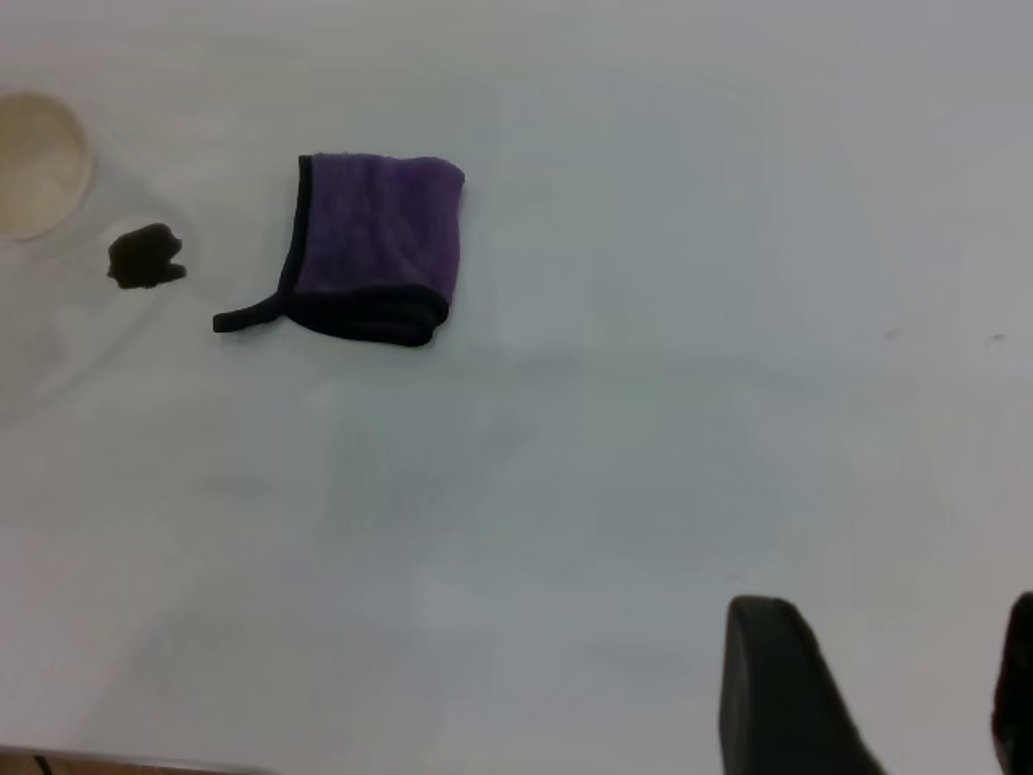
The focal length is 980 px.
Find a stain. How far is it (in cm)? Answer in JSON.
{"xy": [147, 257], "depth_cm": 58.7}
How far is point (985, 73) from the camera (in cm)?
65.4
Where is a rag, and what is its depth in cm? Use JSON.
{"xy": [375, 242], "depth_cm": 56.0}
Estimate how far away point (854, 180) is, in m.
0.61
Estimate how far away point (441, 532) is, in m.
0.50
